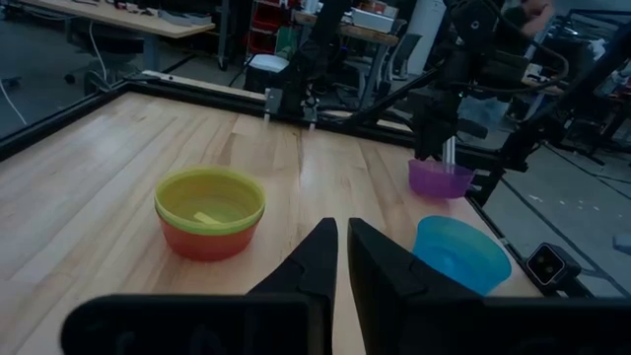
Prompt: Compute the depth of pixel (238, 176) in camera coordinates. (in inches) Answer in JSON.
Response: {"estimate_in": 15.3}

Prompt: Between pixel (134, 129) and pixel (595, 239), which is further from where the shot was taken? Answer in JSON.
Response: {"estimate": "pixel (595, 239)"}

Prompt: Which of the two, pixel (259, 163) or pixel (61, 65), is further from the camera? Answer in JSON.
Response: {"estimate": "pixel (61, 65)"}

Prompt: Report the point-to-point distance between pixel (61, 65) and pixel (259, 163). (in inches) Answer in JSON.
Response: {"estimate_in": 142.5}

